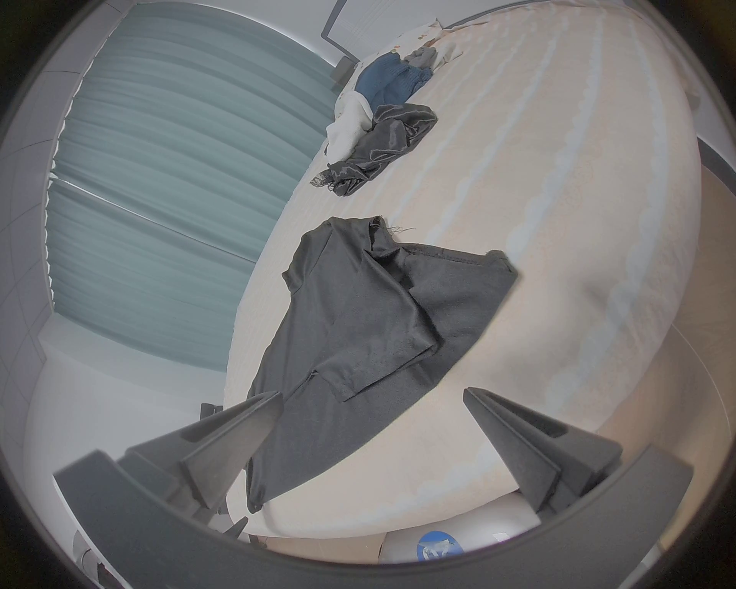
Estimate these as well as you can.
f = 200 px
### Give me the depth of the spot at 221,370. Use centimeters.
Estimated at 214.4 centimeters.

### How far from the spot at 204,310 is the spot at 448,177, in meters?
Straight line: 2.266 meters.

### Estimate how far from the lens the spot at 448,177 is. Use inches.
Looks like 7.4 inches.

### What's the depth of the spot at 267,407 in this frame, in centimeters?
About 7.4 centimeters from the camera.

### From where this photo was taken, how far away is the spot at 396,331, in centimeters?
Maybe 15.7 centimeters.

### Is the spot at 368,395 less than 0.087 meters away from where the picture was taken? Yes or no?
no

